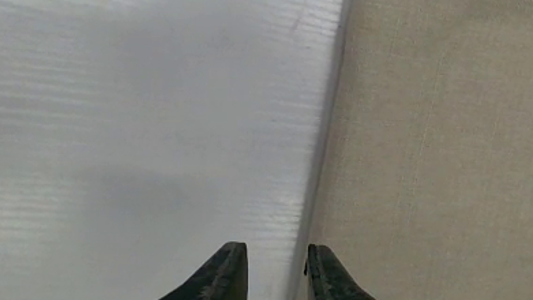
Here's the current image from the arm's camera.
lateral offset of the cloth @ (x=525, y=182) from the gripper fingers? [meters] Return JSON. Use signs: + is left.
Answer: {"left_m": -0.115}
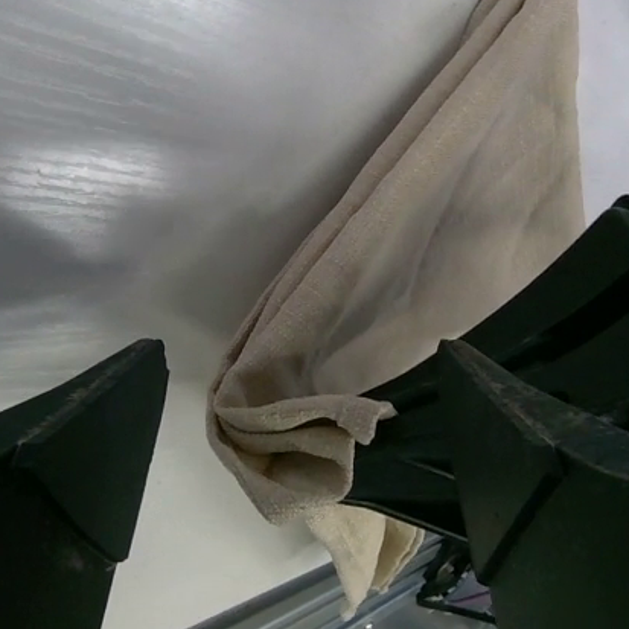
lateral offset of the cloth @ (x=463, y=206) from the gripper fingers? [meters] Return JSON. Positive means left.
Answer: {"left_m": -0.065}
